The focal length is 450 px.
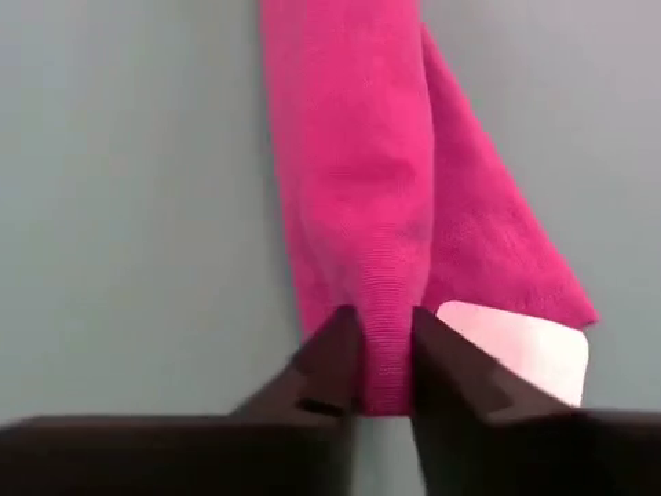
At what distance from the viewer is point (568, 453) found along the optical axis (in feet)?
0.133

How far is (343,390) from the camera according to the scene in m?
0.067

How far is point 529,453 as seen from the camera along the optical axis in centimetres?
4.7

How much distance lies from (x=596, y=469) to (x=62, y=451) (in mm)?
43

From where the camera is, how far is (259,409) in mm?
59

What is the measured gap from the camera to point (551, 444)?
43mm

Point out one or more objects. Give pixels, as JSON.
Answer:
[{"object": "tag", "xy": [515, 350]}]

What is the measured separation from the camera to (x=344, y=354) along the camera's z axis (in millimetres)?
78

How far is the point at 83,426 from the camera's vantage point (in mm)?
36

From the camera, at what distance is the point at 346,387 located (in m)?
0.069

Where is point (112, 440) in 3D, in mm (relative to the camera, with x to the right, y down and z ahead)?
(-17, 15, 35)

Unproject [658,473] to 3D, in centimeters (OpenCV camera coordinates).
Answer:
(2.6, 1.8, 3.5)

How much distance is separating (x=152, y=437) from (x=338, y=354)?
0.045 m
